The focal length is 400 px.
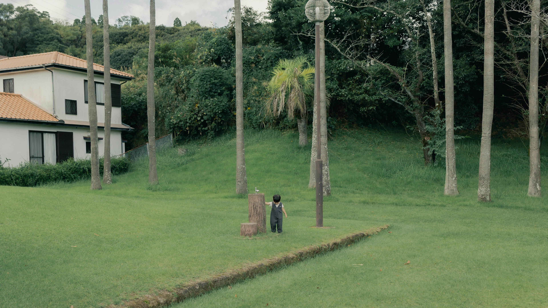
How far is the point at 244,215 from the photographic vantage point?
12531mm

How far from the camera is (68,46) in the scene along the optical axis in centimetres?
4831

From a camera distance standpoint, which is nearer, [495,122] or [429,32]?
[429,32]

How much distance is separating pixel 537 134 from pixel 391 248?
1219 cm

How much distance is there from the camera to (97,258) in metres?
6.94

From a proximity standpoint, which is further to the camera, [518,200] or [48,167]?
[48,167]

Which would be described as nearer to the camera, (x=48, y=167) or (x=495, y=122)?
(x=48, y=167)

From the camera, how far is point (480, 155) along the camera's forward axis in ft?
52.3

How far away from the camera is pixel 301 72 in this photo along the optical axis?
22.5m

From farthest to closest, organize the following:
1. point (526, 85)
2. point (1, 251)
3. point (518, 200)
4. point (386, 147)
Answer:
point (386, 147)
point (526, 85)
point (518, 200)
point (1, 251)

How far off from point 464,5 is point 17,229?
907 inches

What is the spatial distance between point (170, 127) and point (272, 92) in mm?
9413

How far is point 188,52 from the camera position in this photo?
40.1 metres

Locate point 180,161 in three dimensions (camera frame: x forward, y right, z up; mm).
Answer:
(24484, -5719, -486)

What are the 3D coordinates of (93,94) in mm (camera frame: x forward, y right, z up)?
(19047, -8628, 2847)

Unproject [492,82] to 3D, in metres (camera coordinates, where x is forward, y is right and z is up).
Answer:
(15.92, 8.75, 2.88)

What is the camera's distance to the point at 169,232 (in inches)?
365

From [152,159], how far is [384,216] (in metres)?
12.0

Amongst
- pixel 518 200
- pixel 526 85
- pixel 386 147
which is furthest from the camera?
pixel 386 147

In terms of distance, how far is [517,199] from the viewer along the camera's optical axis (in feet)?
52.9

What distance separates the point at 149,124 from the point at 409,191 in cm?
1332

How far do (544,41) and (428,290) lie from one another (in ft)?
62.6

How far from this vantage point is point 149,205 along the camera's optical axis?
12.8 metres
